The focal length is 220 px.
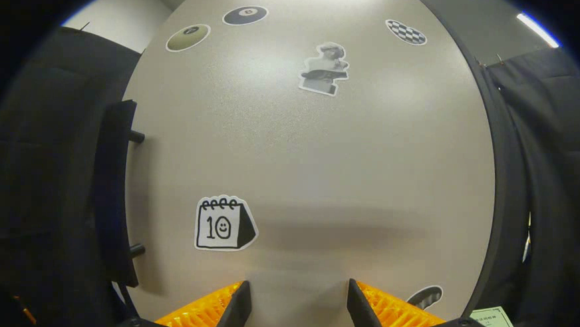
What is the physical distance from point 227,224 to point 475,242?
0.22m

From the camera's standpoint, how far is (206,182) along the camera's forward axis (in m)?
0.14

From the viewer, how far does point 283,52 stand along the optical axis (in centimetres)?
16.5

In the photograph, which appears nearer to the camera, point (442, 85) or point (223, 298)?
point (223, 298)

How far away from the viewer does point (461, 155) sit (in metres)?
0.15

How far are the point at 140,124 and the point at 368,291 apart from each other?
233 millimetres

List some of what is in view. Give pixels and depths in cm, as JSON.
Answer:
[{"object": "pale grey cabinet door", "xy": [310, 170], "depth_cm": 14.2}]

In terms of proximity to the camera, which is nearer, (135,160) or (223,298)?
(223,298)

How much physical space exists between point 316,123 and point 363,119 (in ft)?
0.12

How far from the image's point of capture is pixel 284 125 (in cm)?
14.9

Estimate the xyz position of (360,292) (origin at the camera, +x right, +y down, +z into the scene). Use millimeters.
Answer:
(44, 89, 103)

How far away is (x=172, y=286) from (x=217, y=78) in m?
0.20

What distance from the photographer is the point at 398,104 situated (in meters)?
0.15

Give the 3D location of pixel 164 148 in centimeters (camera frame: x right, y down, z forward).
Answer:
(-9.9, -1.7, 14.7)

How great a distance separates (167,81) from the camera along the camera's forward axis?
0.16 m

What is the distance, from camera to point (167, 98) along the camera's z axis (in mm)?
157

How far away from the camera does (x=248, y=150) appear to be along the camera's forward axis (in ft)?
0.48
